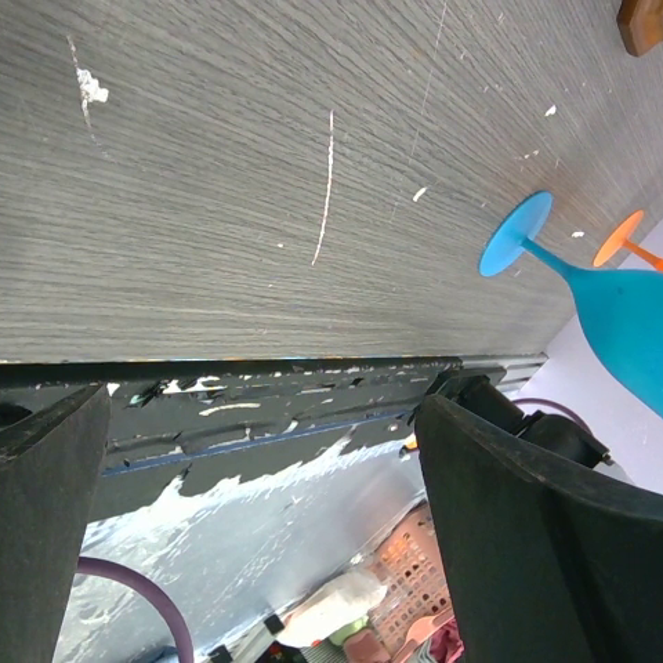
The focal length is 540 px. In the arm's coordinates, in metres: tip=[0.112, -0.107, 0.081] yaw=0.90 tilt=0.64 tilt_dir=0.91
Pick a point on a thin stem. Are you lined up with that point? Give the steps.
Thin stem: pixel (550, 258)
Spot straight below the gripper: (131, 244)
Offset right in the image ≈ 0.292 m
Offset up in the image ≈ -0.137 m
Image right, in the arm's axes = (cos(yaw), sin(yaw)) = (cos(0.90), sin(0.90)) = (0.622, 0.783)
Image up, in the arm's axes = (-sin(yaw), cos(yaw)) = (-0.783, 0.622)
Move = offset right × image right + offset up × image up = 0.292 × (0.622, 0.783) + (-0.137) × (-0.783, 0.622) = (0.289, 0.143) m
New position = tip + move = (0.112, -0.107) + (0.289, 0.143) = (0.401, 0.036) m
Distance to move = √(0.289² + 0.143²) = 0.322 m
Lined up (within 0.02 m)? 0.322 ≥ 0.02, so no
